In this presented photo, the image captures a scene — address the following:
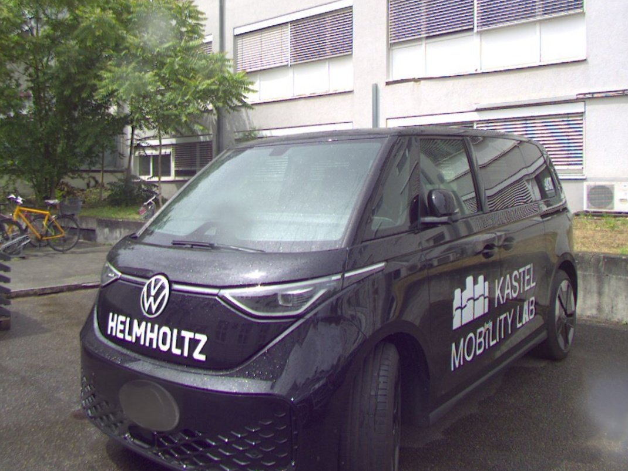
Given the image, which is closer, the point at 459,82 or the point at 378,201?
the point at 378,201

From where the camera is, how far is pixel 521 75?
12395 millimetres

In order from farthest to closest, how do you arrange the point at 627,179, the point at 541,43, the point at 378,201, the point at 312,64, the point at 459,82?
the point at 312,64 → the point at 459,82 → the point at 541,43 → the point at 627,179 → the point at 378,201

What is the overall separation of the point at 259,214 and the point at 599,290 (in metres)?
4.06

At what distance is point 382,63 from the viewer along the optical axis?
14.3m

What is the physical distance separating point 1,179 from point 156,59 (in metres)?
5.47

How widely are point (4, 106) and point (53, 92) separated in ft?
5.91

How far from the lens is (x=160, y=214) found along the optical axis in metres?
3.79

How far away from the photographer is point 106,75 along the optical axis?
1220 cm

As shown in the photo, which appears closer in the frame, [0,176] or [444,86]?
[444,86]

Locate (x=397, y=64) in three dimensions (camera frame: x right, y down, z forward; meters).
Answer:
(1.99, -3.99, 14.23)

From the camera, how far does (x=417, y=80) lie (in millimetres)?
13799

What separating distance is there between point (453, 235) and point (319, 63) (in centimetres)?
1287

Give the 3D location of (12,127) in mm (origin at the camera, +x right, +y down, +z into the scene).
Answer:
(-7566, -2591, 13668)

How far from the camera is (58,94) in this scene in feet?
44.6

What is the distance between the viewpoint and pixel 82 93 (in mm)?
13294

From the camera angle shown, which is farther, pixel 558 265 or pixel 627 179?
pixel 627 179

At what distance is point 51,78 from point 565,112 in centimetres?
1148

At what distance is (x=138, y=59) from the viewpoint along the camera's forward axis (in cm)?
1368

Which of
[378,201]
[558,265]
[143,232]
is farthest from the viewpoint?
[558,265]

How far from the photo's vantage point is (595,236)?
26.6 feet

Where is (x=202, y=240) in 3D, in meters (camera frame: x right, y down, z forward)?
(-0.63, 0.03, 3.23)

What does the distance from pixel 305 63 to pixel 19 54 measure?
7416 mm
